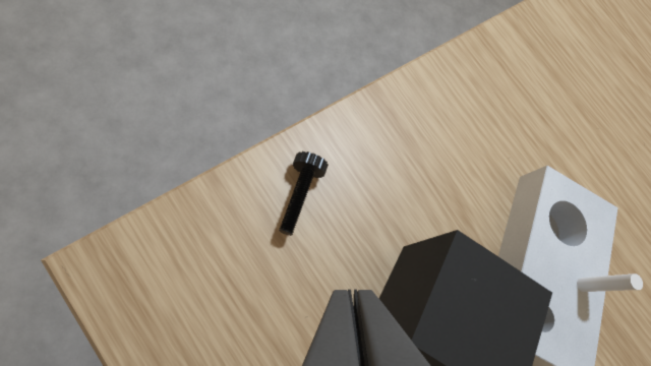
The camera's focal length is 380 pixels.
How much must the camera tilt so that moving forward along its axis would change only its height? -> 23 degrees
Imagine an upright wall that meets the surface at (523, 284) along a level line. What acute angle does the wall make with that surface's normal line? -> 0 degrees
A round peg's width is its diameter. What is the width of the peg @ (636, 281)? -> 0.3 inches
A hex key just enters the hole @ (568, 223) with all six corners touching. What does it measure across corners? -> 1.1 inches
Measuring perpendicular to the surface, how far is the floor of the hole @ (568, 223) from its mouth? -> 0.8 inches
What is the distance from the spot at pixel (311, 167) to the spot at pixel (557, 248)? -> 6.0 inches
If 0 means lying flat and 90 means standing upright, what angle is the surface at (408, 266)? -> 90 degrees
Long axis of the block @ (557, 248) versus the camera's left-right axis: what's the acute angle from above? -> 64 degrees
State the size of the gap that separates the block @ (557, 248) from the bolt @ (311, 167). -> 4.8 inches
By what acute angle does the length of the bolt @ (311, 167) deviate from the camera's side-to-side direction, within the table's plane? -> 72 degrees
